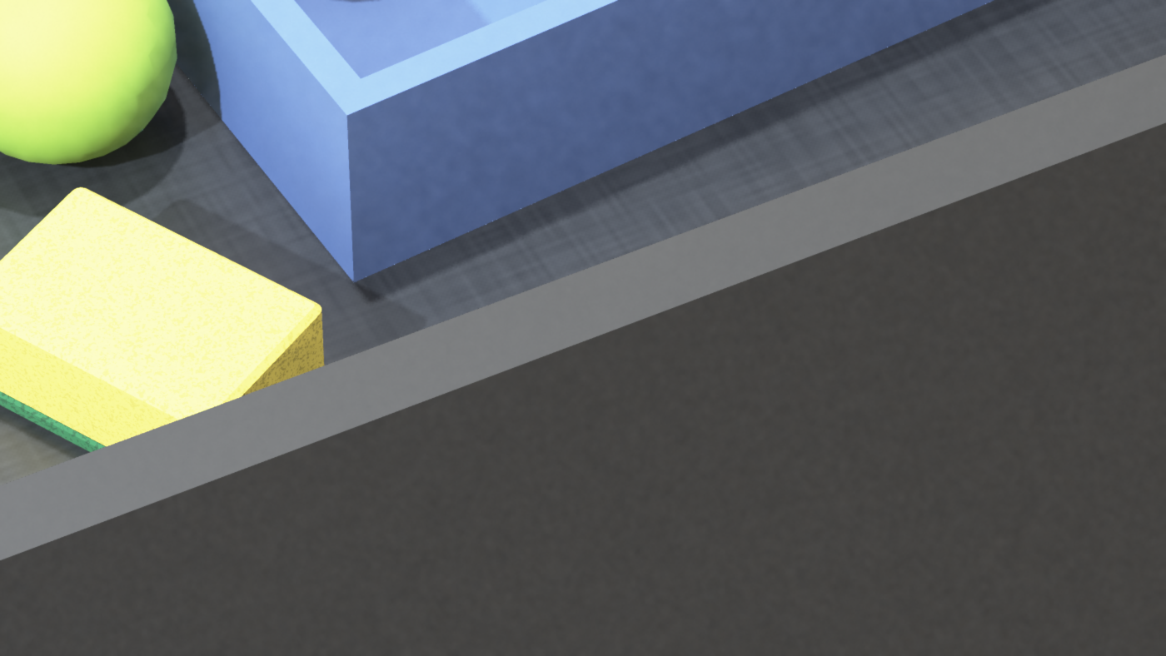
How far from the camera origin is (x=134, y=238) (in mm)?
1434

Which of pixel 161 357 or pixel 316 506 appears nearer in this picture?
pixel 316 506

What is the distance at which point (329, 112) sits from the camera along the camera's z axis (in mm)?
1436

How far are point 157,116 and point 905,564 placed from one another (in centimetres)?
43.1

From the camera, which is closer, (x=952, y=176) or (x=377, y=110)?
(x=952, y=176)

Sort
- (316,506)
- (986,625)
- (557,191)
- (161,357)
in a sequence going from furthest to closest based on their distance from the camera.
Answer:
(557,191)
(161,357)
(986,625)
(316,506)

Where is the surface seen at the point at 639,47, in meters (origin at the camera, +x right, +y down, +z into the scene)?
(0.018, -0.090, 1.480)

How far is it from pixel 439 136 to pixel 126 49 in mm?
105

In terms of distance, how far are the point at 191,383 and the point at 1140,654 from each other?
30.6 centimetres

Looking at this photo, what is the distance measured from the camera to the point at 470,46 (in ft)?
4.739

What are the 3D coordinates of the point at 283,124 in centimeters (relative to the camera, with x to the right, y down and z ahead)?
(-9.5, -6.5, 147.7)

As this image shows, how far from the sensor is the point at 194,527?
3.402 feet

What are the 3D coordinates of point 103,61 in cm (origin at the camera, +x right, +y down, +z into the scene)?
(-15.2, -8.5, 146.6)

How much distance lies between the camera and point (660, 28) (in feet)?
4.856

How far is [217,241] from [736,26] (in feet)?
0.596

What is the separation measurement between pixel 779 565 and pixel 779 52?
1.298 ft

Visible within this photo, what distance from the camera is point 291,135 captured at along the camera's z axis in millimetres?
1474

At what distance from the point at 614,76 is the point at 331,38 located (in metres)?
0.117

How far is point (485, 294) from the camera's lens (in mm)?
1475

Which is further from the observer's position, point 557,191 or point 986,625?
point 557,191

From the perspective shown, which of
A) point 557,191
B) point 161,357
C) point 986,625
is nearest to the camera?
point 986,625

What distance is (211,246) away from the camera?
148.8 centimetres

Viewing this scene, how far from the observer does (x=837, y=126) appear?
1528 mm
